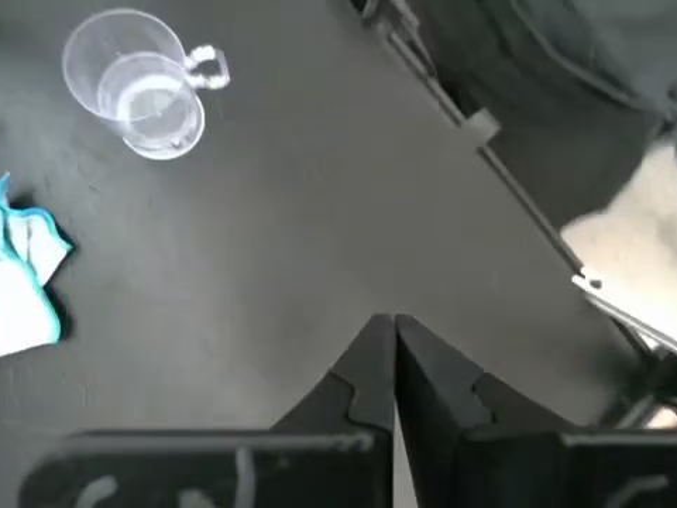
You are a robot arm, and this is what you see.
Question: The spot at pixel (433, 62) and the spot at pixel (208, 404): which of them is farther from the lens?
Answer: the spot at pixel (433, 62)

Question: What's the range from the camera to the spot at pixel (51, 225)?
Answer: 13.3 inches

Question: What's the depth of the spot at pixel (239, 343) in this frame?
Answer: 13.8 inches

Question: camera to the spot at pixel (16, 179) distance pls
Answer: 13.7 inches

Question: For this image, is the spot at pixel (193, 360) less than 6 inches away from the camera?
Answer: no

